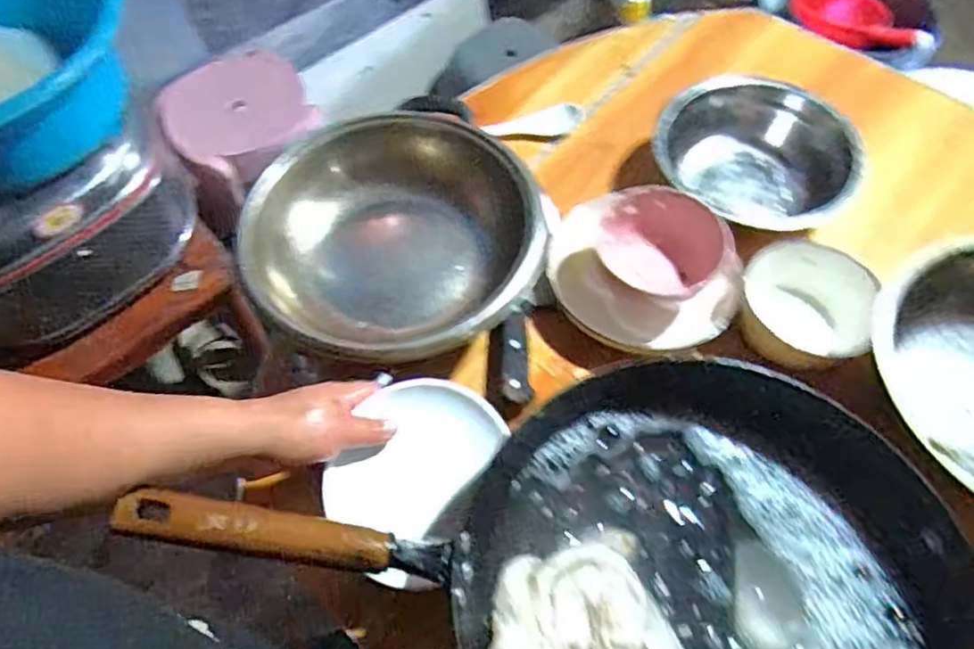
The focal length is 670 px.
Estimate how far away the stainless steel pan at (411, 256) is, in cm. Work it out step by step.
Edge pixels: (234, 240), (550, 240)
Physical span ~ 30.6 cm
Apparent span = 550 - 234 = 316 px
Distance from the camera = focal length * physical span / apparent span = 670 * 30.6 / 316 = 64.9 cm
